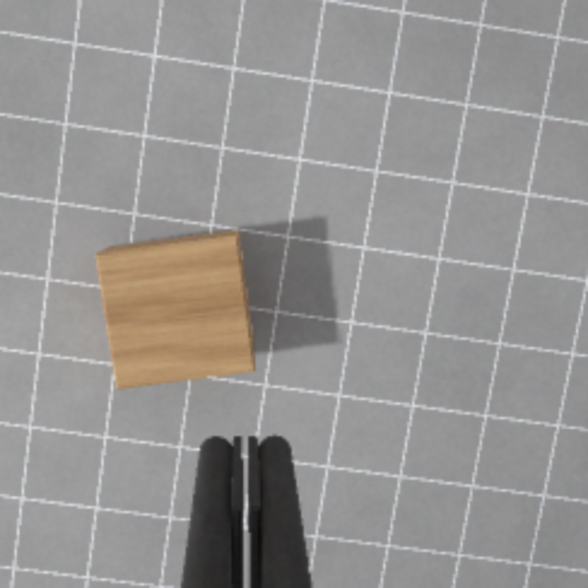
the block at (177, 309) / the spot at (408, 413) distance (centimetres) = 9
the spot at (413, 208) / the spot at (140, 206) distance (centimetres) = 9
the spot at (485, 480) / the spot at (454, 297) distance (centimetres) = 7
